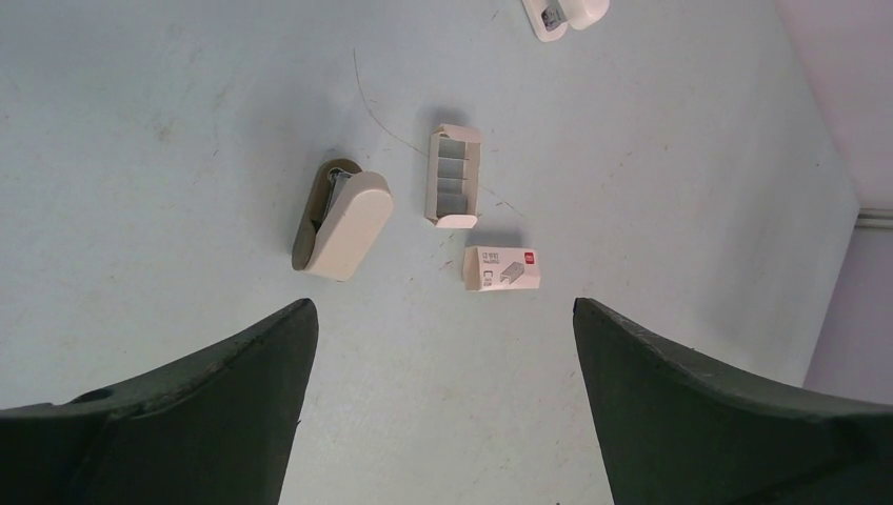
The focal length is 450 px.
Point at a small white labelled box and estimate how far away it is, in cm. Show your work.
Location: (500, 268)
Opposite edges: (502, 247), (502, 289)
Span in the image = 289 - 247 = 42 px
Physical span ≈ 2.9 cm
Distance from the camera = focal length * physical span / span in the image = 450 * 2.9 / 42 = 31.1 cm
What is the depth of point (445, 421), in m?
0.33
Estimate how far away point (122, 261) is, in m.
0.21
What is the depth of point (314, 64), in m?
0.24
